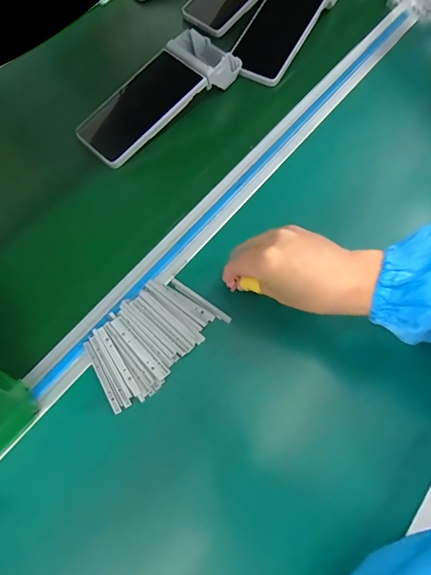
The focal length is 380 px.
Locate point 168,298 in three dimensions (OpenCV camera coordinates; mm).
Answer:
(-47, 11, 382)

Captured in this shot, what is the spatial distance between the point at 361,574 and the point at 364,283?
19.1 centimetres

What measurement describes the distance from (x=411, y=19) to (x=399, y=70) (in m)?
0.079

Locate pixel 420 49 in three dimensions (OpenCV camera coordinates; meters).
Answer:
(0.304, -0.352, 0.568)

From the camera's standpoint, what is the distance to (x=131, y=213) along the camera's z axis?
56.1 centimetres

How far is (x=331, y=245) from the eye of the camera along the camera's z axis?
329 millimetres

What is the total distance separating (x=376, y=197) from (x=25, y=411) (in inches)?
20.93

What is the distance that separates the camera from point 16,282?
482 millimetres

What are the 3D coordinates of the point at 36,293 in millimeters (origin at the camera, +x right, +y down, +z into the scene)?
(-223, 7, 478)

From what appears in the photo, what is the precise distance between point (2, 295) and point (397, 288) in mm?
432

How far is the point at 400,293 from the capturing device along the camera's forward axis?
0.275 meters

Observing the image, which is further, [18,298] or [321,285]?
[18,298]

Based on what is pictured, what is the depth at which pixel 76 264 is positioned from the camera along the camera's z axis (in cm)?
52.0

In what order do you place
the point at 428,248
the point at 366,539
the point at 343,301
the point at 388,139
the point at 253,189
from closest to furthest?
the point at 428,248, the point at 343,301, the point at 366,539, the point at 253,189, the point at 388,139

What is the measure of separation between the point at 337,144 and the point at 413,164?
0.118m

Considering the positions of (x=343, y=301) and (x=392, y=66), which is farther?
(x=392, y=66)

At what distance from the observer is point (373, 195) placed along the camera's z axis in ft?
1.896

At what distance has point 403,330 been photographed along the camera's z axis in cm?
28.3

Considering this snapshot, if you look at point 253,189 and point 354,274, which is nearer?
point 354,274

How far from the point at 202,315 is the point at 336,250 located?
143 mm

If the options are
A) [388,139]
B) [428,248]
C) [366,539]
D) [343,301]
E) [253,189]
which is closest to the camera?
[428,248]

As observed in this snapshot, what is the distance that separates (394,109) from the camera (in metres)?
0.540

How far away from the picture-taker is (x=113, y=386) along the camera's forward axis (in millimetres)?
349
